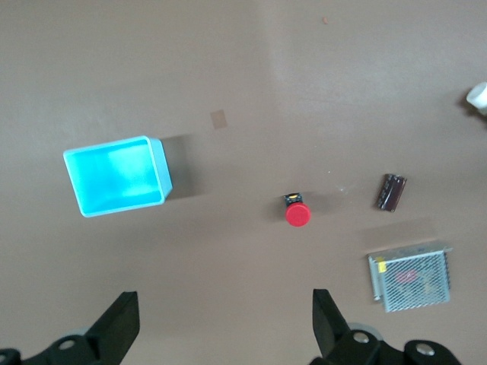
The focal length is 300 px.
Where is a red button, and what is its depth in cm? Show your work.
Location: (298, 213)
Opposite edges: (285, 214), (310, 214)
Apparent size = 310 - 285 = 25 px
Physical size ~ 3.9 cm
Depth = focal length * physical size / apparent size = 300 * 3.9 / 25 = 46.8 cm
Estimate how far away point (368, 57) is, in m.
0.476
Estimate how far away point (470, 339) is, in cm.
56.8
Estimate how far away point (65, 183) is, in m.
0.553
